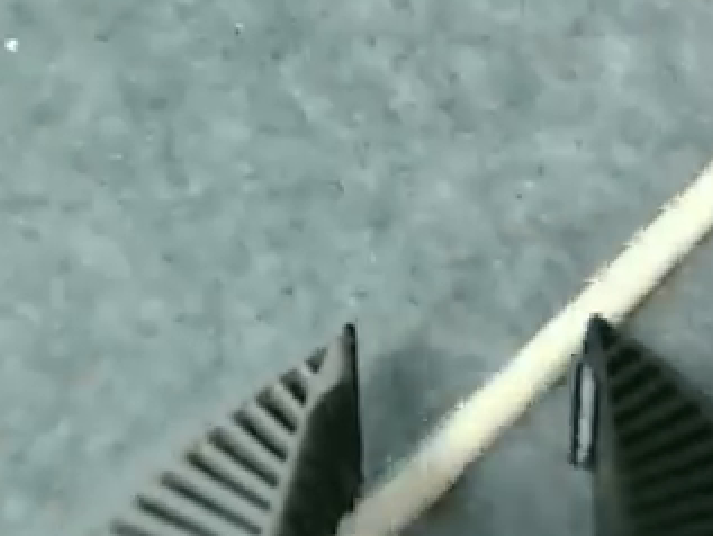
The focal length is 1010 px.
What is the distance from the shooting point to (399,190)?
148mm

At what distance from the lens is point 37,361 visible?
0.476 feet

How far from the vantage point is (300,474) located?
10.0cm

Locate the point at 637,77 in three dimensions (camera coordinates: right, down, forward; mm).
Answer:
(43, -29, 149)

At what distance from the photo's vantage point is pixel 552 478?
0.128m

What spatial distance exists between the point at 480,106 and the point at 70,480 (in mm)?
76

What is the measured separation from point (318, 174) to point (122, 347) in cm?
3.6

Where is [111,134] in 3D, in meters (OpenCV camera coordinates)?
(-0.037, -0.020, 0.157)

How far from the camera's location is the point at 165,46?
162 millimetres

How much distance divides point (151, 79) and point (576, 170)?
6.7cm

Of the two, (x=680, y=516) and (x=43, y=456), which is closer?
(x=680, y=516)

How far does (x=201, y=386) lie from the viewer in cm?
14.0

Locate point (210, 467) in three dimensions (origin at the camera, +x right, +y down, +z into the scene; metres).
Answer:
(-0.014, 0.019, 0.101)

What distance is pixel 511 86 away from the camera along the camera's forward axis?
15.2 cm

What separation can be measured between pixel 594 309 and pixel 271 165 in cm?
5.2

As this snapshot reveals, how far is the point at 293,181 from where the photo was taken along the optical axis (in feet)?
0.493

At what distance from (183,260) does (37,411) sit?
0.089ft

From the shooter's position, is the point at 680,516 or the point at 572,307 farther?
the point at 572,307

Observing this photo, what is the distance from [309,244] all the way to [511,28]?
0.154ft

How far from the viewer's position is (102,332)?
14.5 centimetres

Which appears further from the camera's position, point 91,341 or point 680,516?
point 91,341
